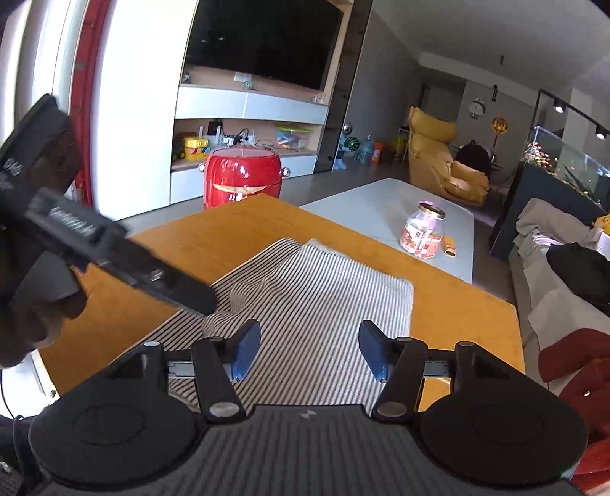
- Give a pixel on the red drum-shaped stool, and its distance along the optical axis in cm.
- (241,179), 79.4 centimetres
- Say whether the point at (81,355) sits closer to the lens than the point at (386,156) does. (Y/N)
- Y
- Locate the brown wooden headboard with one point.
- not in the image
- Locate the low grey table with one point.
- (362,206)
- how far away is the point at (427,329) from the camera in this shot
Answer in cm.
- 34.0 centimetres
